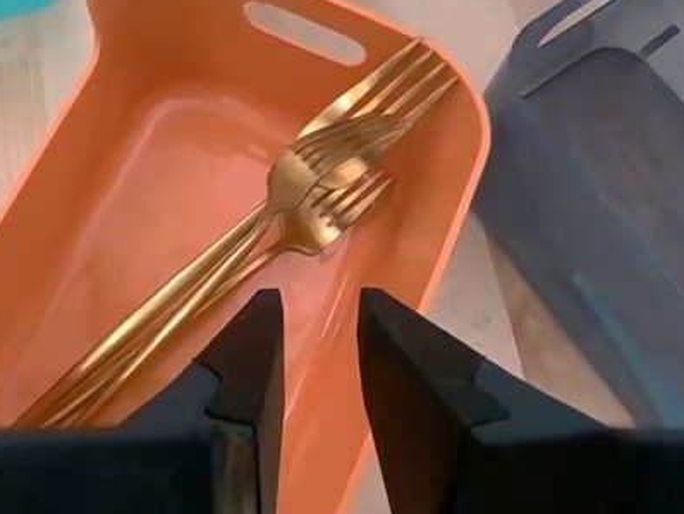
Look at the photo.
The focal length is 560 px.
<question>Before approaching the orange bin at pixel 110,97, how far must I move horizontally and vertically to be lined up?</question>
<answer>Adjust 7.2 cm left and 2.8 cm up.</answer>
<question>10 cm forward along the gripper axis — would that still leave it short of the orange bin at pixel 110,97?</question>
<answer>Yes.</answer>
